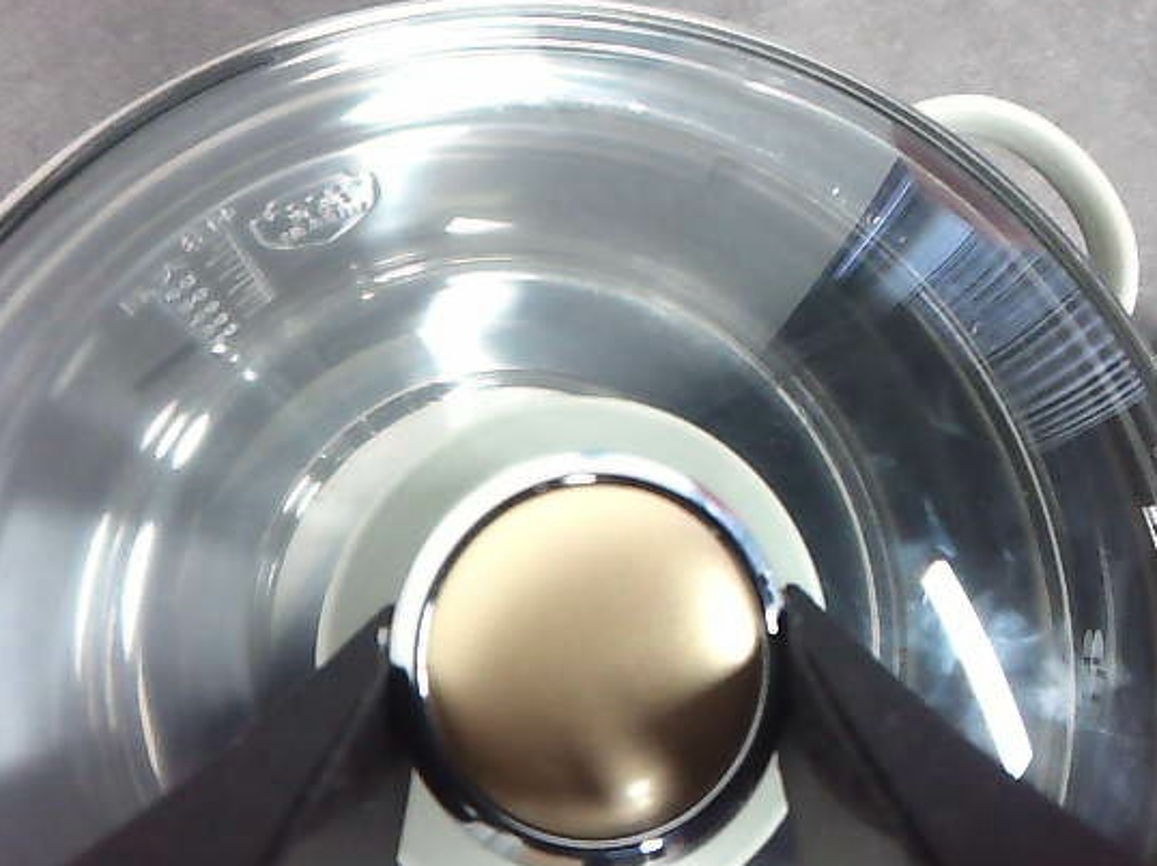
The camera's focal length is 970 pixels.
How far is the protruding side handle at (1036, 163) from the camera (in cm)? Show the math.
Actual size: about 5.2 cm
Opposite edges: (967, 95), (1139, 264)
Apparent size = sqrt((1139 - 967)^2 + (264 - 95)^2) = 241 px
Distance from the camera = focal length * actual size / apparent size = 970 * 5.2 / 241 = 20.9 cm
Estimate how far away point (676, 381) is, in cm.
25.1
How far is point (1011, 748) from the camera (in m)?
0.204
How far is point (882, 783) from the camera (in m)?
0.081
